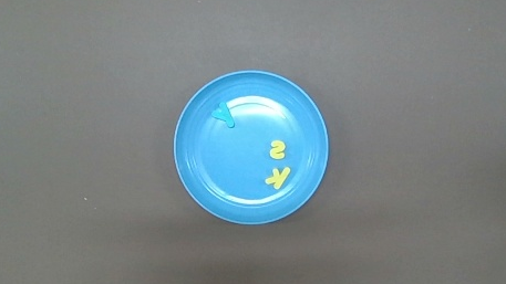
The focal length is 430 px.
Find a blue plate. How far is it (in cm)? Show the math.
Pixel: (251, 147)
Endpoints: (174, 147), (328, 147)
Apparent size = 328 - 174 = 154 px
Physical size: about 19.7 cm
Distance = focal length * physical size / apparent size = 430 * 19.7 / 154 = 55.0 cm
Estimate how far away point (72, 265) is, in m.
0.584
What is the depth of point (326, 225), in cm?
58.1
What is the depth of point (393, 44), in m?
0.560
